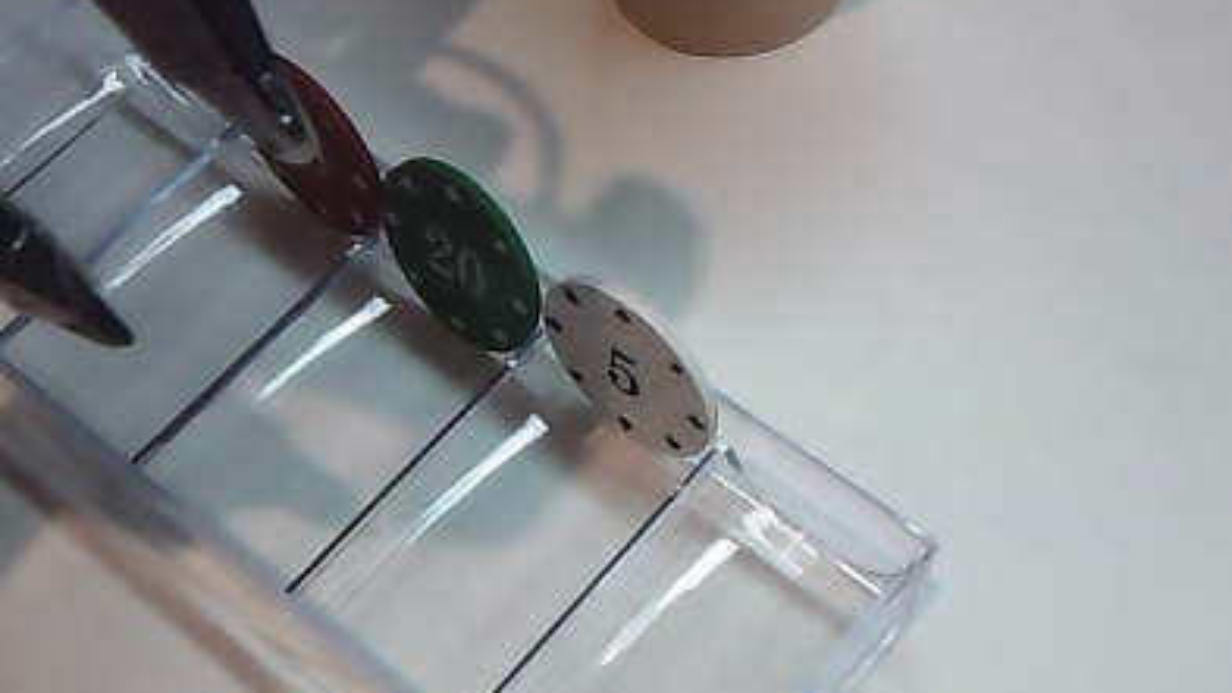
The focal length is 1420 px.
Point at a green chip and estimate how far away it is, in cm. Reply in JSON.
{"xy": [462, 252], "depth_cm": 25.7}
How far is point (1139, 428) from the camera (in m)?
0.257
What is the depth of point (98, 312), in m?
0.176
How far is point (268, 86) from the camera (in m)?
0.182
